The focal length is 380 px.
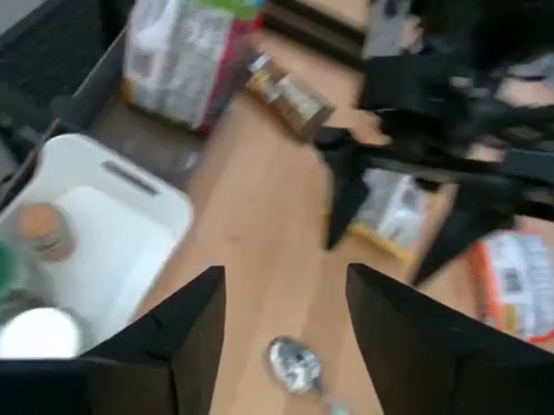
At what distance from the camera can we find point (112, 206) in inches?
14.55

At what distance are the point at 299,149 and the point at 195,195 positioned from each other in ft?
0.491

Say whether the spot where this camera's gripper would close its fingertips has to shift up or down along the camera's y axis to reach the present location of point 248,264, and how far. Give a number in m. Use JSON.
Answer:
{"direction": "down", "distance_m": 0.041}

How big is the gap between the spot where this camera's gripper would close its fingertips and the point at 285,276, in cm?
30.0

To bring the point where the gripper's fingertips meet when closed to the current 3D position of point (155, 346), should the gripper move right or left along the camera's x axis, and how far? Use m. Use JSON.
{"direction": "left", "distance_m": 0.022}

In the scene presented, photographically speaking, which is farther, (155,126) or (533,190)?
(155,126)

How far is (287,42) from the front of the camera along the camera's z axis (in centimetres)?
54.6

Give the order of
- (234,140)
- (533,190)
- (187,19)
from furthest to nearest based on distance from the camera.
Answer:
(234,140) > (187,19) > (533,190)

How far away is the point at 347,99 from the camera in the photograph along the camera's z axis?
539 mm

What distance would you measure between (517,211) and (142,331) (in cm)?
24.5

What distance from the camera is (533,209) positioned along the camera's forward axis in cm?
24.2

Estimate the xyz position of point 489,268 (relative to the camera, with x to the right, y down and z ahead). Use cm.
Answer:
(25.1, 7.2, 45.9)

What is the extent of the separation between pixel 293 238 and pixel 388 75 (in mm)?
229

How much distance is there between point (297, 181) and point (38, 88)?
57.0 cm

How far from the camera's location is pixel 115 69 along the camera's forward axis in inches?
15.54

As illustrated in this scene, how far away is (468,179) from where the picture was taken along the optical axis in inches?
9.29

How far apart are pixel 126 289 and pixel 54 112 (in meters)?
0.172

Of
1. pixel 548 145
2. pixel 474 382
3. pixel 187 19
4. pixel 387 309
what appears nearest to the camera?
pixel 474 382

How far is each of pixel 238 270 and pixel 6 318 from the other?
0.680 feet

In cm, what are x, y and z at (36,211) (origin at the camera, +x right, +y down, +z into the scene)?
(-19.7, 0.3, 29.0)

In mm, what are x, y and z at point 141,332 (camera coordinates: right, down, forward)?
(-24, 22, 64)

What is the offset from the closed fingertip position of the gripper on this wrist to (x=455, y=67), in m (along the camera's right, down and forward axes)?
(0.101, -0.102, 0.115)

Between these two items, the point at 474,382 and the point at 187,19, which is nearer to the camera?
the point at 474,382

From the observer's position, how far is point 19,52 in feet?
2.292

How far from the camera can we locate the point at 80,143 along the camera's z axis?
12.04 inches

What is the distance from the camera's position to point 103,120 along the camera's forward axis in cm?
39.9
